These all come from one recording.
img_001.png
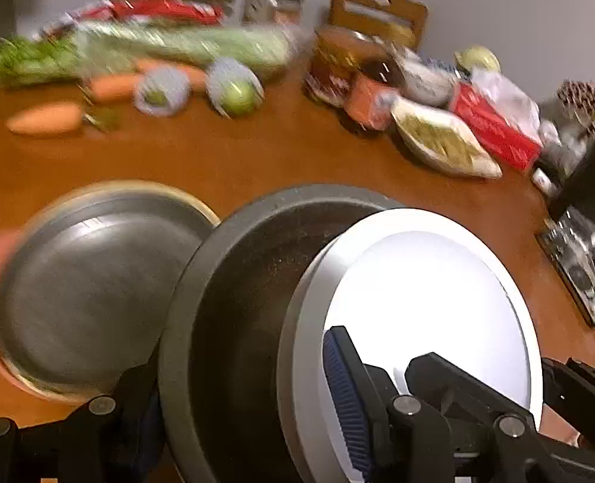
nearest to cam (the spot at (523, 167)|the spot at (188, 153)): The spot at (188, 153)
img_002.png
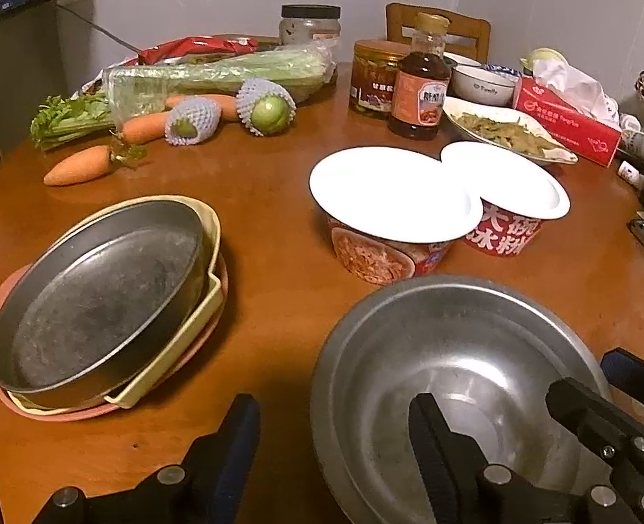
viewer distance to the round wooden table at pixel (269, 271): 242 millimetres
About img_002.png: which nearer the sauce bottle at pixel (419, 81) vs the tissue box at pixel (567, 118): The sauce bottle
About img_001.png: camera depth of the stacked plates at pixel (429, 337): 144 millimetres
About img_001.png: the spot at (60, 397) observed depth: 136 millimetres
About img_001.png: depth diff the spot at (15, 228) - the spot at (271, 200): 92 millimetres
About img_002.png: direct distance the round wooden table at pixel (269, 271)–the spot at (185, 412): 107 millimetres
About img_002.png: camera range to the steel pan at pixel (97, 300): 179 millimetres
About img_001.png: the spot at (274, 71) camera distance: 457 millimetres
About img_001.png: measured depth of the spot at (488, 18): 930 millimetres
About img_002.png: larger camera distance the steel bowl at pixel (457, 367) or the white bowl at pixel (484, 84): The white bowl
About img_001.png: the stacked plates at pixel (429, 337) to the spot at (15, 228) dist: 289 millimetres
